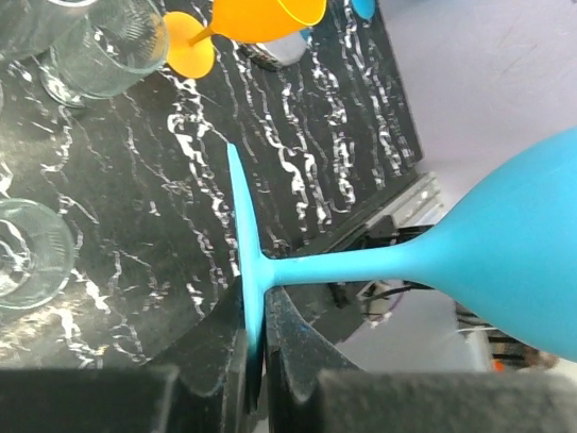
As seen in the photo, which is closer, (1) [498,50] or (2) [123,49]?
(2) [123,49]

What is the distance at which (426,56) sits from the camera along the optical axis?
0.84 m

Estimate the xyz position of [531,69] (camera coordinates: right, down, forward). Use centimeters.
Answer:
(38.8, -23.4, 75.8)

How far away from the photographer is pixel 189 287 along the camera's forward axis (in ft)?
1.59

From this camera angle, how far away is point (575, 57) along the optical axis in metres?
0.72

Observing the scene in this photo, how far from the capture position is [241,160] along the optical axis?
56.0cm

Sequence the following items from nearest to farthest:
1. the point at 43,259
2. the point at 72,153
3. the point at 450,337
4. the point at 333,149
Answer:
1. the point at 43,259
2. the point at 72,153
3. the point at 333,149
4. the point at 450,337

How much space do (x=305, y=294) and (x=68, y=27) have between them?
1.496 feet

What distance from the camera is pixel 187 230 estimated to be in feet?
1.61

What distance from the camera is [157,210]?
0.47m

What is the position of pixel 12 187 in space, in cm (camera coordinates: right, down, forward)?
(-22.8, -2.4, 36.7)

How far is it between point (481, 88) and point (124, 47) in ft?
2.12

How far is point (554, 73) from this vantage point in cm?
74.3

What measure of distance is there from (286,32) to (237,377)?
15.86 inches

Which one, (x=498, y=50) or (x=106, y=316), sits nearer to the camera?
(x=106, y=316)

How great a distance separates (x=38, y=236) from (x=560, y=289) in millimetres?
373

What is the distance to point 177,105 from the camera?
0.50 metres

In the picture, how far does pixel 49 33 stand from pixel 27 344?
0.831 feet

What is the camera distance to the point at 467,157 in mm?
875

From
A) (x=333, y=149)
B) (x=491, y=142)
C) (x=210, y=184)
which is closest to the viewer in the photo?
(x=210, y=184)

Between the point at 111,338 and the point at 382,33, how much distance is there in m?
0.70

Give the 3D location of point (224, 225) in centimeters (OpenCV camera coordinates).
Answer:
(-7.4, 1.0, 53.0)

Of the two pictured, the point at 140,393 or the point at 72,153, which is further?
the point at 72,153
